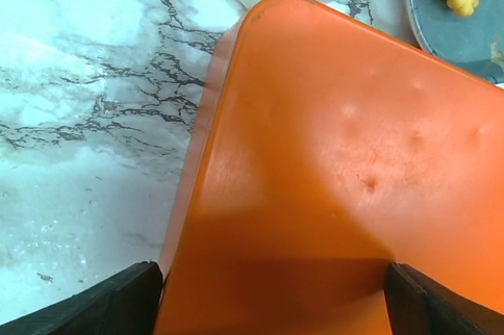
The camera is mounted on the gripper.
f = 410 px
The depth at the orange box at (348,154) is 13.1 cm.
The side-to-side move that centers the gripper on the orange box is 2.5 cm right.
